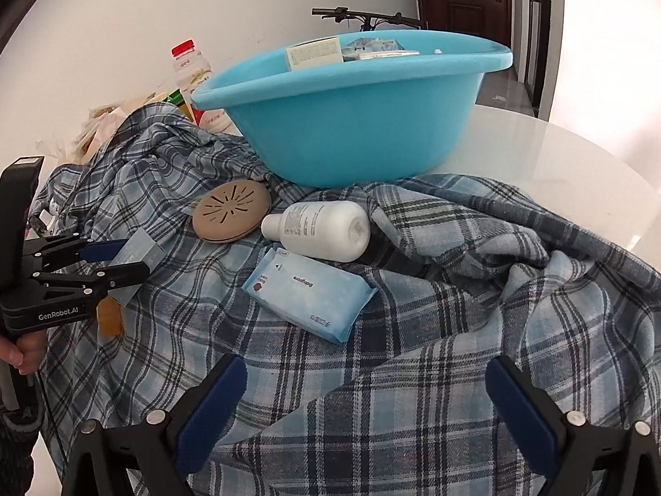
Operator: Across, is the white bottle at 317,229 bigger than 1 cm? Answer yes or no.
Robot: yes
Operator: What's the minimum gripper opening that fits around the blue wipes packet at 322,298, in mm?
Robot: about 43 mm
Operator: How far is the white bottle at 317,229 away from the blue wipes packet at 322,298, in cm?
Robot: about 4.2 cm
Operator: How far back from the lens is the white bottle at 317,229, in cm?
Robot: about 16.9 cm
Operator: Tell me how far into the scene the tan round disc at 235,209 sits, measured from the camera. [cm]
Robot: about 24.5 cm
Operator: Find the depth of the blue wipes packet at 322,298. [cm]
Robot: about 17.0 cm
